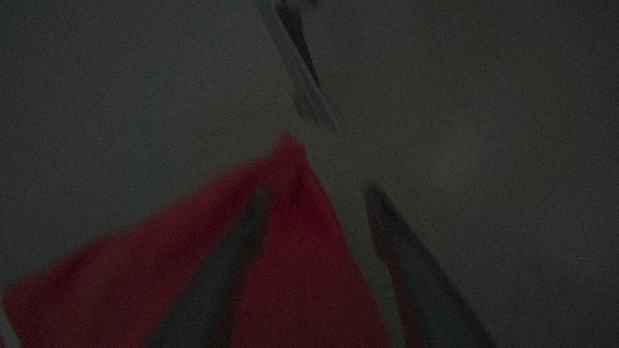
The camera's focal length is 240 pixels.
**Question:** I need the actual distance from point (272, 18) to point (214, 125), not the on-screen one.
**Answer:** 25.9 cm.

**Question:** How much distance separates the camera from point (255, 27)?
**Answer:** 47.5 cm.

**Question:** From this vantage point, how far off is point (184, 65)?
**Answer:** 45.1 cm.

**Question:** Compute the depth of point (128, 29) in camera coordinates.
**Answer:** 38.3 cm.

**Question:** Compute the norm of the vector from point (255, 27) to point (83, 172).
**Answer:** 45.1 cm.

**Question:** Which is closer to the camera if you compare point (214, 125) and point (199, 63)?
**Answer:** Point (199, 63).

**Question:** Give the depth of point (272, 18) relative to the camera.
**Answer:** 48.7 cm.

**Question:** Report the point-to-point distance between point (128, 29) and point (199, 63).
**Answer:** 12.1 cm.

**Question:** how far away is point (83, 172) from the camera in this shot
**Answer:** 46.1 cm.

